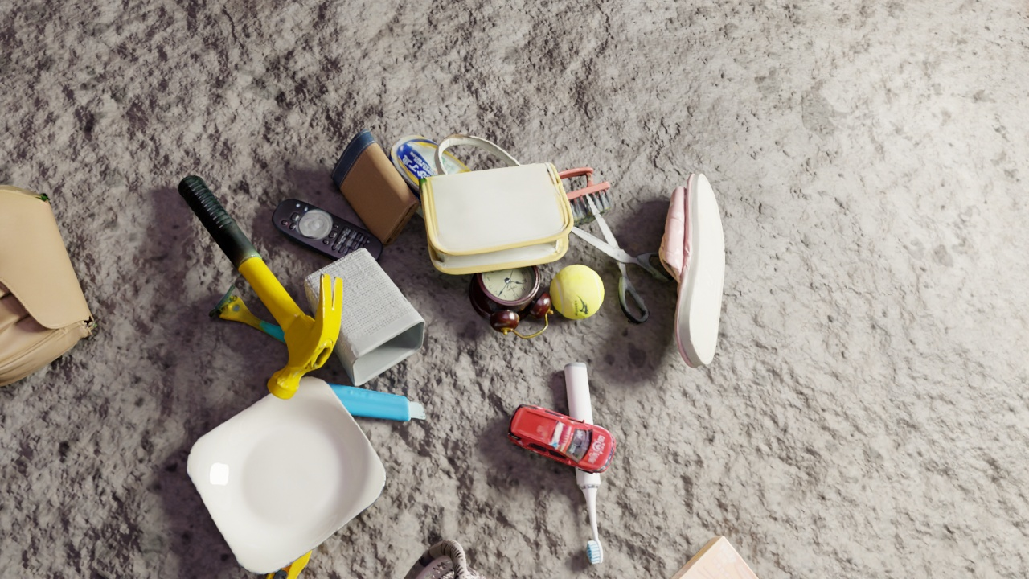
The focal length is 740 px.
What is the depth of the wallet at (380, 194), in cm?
87.9
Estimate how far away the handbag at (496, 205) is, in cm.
86.3
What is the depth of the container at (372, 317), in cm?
81.3
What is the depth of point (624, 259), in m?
0.910
